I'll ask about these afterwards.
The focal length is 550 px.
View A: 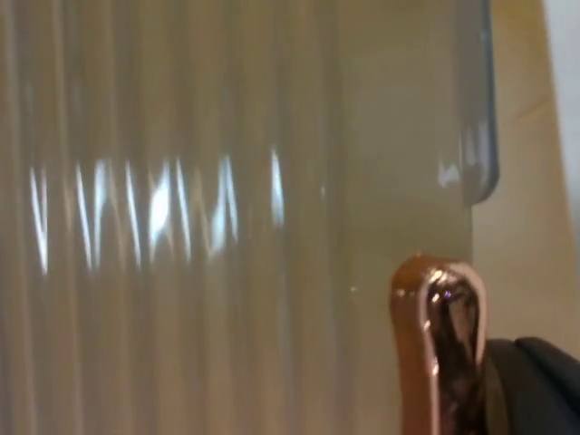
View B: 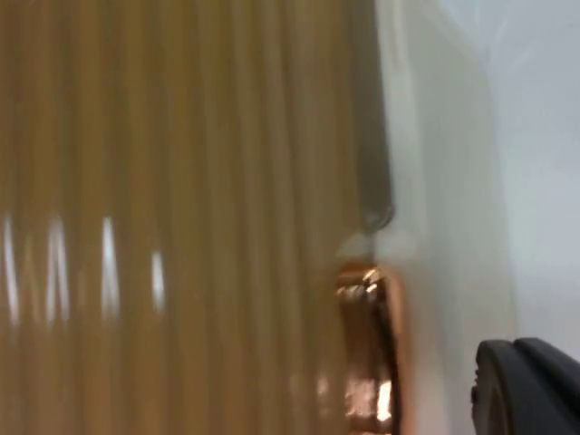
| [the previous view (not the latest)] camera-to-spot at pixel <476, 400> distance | 111 millimeters. |
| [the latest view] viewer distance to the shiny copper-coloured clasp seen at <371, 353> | 132 millimeters. |
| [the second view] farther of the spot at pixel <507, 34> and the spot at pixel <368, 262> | The spot at pixel <507, 34>. |
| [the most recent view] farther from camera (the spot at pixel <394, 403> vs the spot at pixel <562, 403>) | The spot at pixel <394, 403>. |
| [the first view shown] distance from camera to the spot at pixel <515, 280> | 283 millimeters. |
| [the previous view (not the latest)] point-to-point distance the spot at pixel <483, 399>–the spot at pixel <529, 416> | 25 millimeters. |
